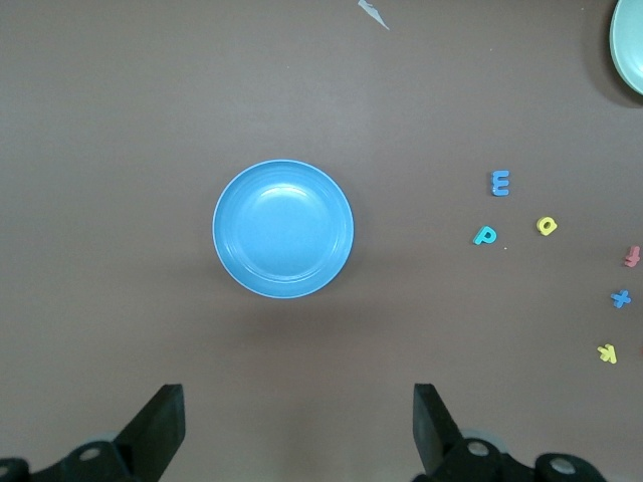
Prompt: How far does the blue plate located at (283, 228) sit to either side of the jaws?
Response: 2.0in left.

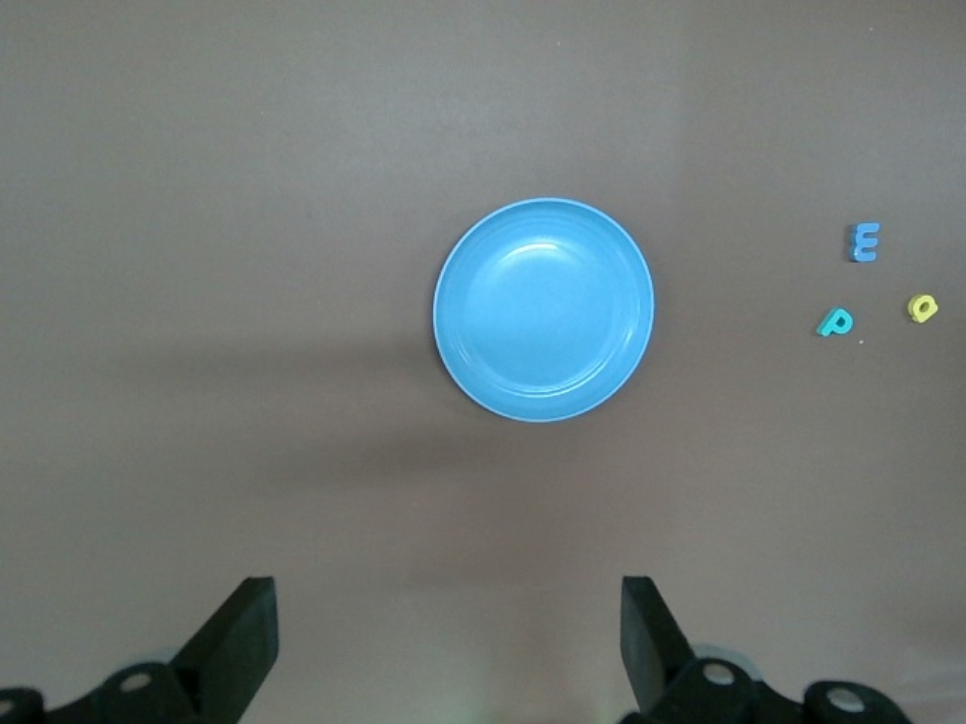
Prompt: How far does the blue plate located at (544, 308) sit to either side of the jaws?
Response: 2.4in right.

